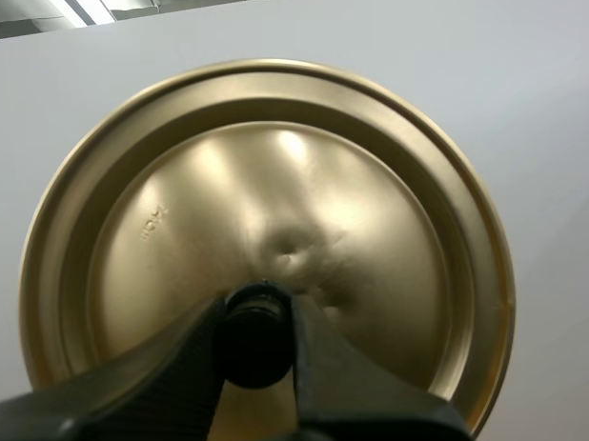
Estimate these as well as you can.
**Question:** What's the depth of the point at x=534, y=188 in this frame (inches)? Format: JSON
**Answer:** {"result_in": 19.3}

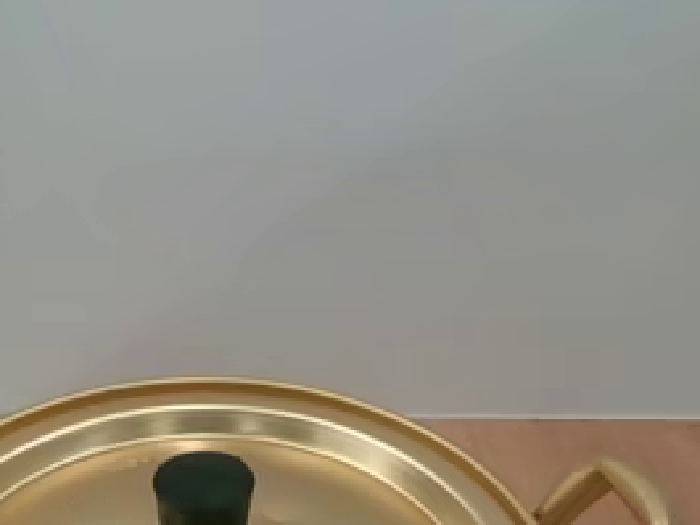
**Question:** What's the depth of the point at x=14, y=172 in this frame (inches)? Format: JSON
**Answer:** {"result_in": 15.4}

